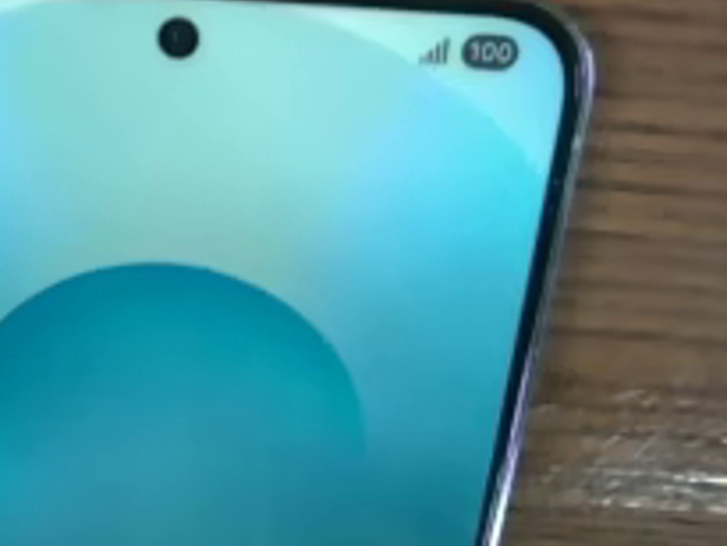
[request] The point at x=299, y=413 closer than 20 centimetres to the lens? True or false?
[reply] True.
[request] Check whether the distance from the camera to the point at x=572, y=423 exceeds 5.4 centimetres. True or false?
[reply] True.
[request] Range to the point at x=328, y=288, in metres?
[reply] 0.107 metres.
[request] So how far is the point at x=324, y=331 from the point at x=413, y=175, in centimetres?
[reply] 1.7 centimetres.
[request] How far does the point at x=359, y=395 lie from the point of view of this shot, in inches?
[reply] 4.4 inches.
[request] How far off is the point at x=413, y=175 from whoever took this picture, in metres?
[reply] 0.104 metres.
